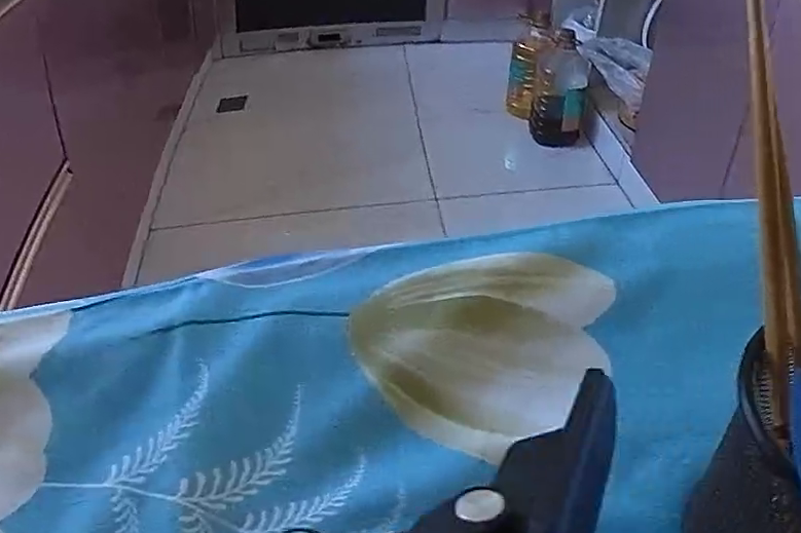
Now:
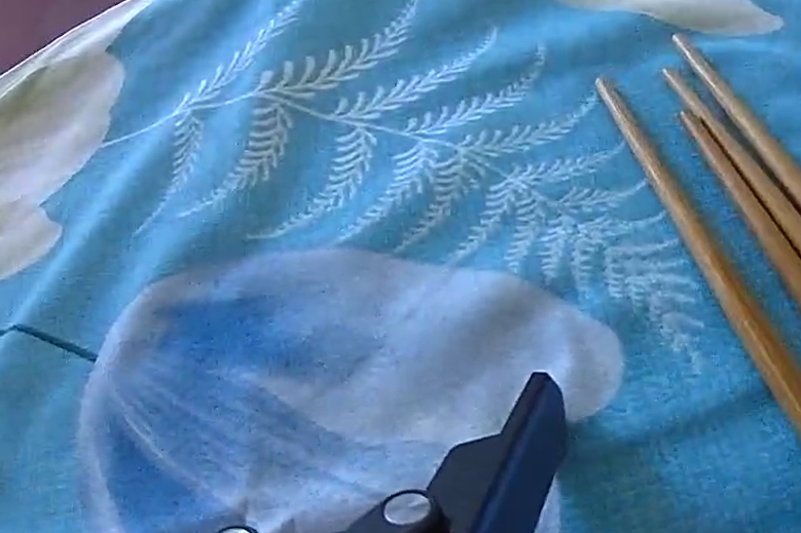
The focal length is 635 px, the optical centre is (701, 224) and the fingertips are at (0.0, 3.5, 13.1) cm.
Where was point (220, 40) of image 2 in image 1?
[134, 412]
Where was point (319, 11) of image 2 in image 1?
[217, 414]
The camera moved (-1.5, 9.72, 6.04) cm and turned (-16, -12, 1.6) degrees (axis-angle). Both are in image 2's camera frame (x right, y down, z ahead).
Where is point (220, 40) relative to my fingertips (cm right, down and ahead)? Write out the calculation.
Match in image 1: (134, 412)
Lens distortion: too large to triangulate
Depth ~ 17.9 cm
Right of the camera ~ -18.0 cm
Down from the camera ~ -6.9 cm
Offset = (right, down, depth) - fingertips = (-18.0, -6.9, 17.9) - (0.0, 3.5, 13.1) = (-18.0, -10.4, 4.8) cm
Between the fingers? no
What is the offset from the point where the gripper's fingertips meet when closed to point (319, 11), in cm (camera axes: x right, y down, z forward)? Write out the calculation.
Match in image 1: (217, 414)
Lens distortion: too large to triangulate
Depth ~ 18.8 cm
Right of the camera ~ -13.7 cm
Down from the camera ~ -7.6 cm
Offset = (right, down, depth) - fingertips = (-13.7, -7.6, 18.8) - (0.0, 3.5, 13.1) = (-13.7, -11.1, 5.7) cm
Between the fingers? no
